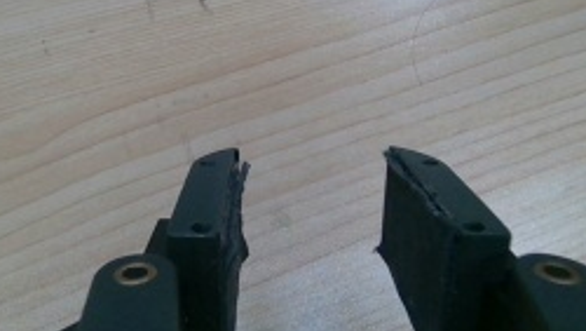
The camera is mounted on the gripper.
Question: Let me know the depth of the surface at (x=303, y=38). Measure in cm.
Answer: 19.0

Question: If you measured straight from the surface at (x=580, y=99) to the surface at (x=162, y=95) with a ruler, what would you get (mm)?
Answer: 141

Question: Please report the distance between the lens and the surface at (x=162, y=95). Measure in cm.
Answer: 17.7

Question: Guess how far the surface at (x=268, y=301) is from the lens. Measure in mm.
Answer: 140

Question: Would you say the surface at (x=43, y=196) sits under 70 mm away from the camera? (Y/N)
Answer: N.

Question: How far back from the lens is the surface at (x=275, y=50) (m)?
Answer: 0.187

